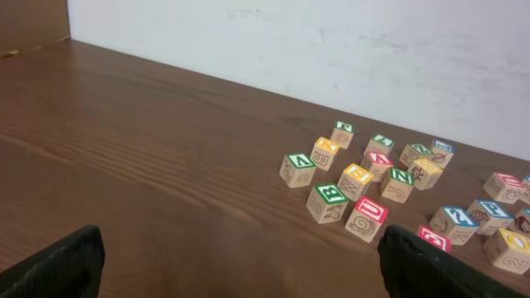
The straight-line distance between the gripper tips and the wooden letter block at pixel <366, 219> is 26.5 cm.
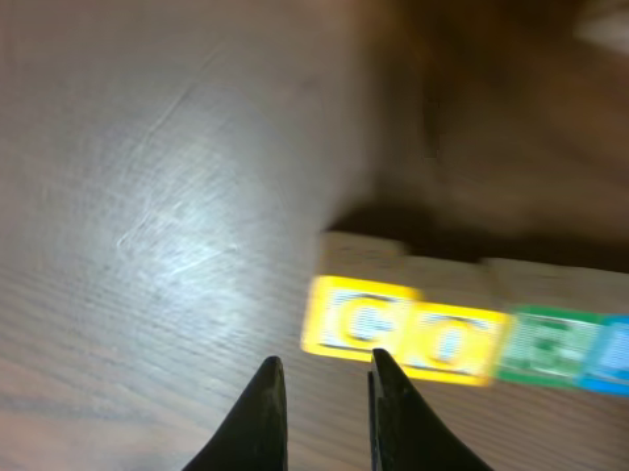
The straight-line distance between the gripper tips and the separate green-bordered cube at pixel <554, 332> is 8.2 cm.
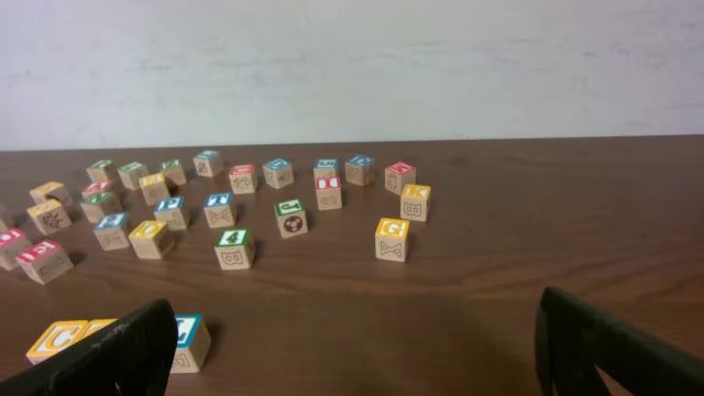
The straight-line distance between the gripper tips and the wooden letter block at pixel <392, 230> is 25.6 cm.
